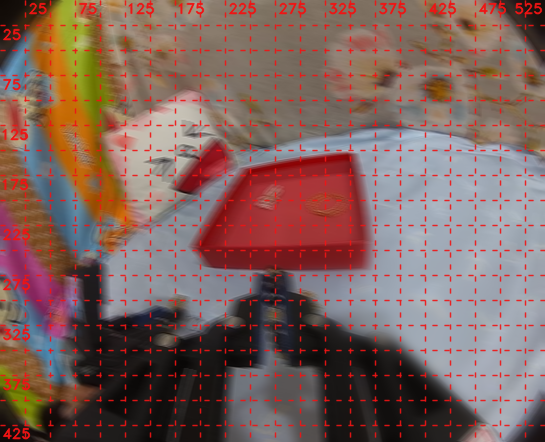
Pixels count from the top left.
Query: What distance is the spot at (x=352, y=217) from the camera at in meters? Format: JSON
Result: {"result_m": 0.315}
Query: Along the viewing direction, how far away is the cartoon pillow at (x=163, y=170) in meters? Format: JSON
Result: {"result_m": 0.484}
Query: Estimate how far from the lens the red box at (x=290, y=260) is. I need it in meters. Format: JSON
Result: {"result_m": 0.263}
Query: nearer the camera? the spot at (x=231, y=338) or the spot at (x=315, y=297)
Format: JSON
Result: {"result": "spot at (x=231, y=338)"}
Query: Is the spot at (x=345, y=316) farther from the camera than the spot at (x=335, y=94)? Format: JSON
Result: {"result": false}
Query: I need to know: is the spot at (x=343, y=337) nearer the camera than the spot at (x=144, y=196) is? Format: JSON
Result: {"result": true}
